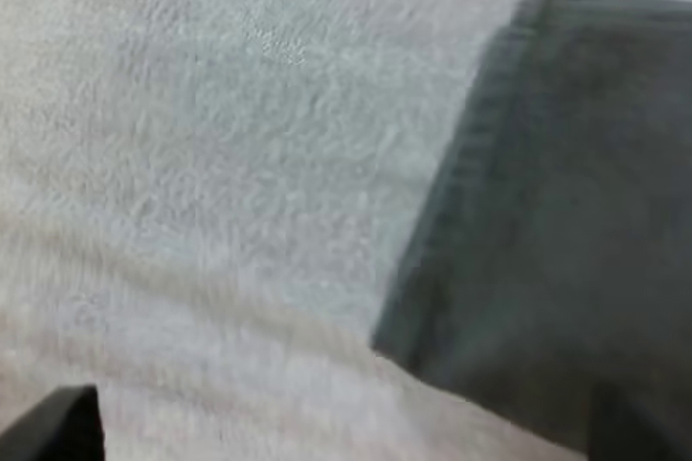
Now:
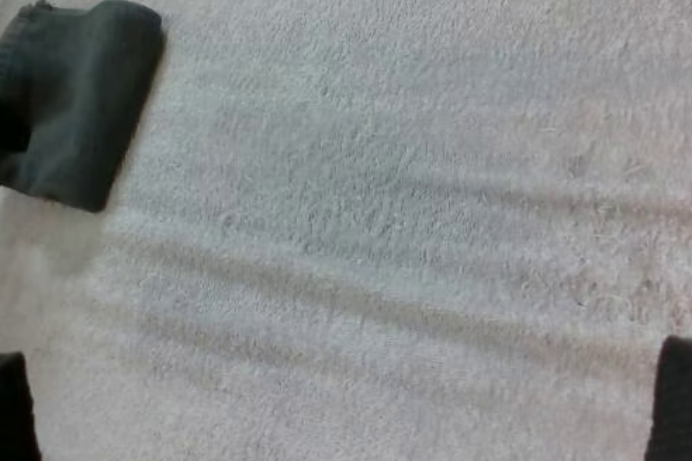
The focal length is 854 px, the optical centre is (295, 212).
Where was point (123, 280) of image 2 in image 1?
[9, 277]
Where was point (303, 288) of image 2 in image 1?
[255, 318]
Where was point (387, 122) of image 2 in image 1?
[364, 92]
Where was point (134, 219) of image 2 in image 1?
[18, 194]
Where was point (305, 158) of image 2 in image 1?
[250, 131]
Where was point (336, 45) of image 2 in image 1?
out of view
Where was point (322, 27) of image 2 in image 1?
out of view
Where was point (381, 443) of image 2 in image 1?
out of view
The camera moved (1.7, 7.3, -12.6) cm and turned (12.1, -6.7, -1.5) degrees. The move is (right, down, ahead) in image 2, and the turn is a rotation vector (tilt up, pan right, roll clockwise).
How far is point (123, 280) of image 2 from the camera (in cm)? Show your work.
In image 1: (9, 277)
Lens distortion: small
Without the rotation = (9, 277) rotated by (-12.1, 6.7, 1.5) degrees = (104, 453)
Disparity in y = 453 - 280 = 173 px
Pixels from centre = 453 - 212 = 241 px
Depth = (focal length * move down - pixels from centre * move ahead) / disparity = (854 * 7.3 - 241 * (-12.6)) / 173 = (6234.2 - (-3036.6)) / 173 = 9270.8 / 173 = 53.6 cm
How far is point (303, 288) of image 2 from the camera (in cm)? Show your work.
In image 1: (255, 318)
Lens distortion: small
Without the rotation = (255, 318) rotated by (-12.1, 6.7, 1.5) degrees = (351, 510)
Disparity in y = 510 - 288 = 222 px
Pixels from centre = 510 - 212 = 298 px
Depth = (focal length * move down - pixels from centre * move ahead) / disparity = (854 * 7.3 - 298 * (-12.6)) / 222 = (6234.2 - (-3754.8)) / 222 = 9989 / 222 = 45.0 cm
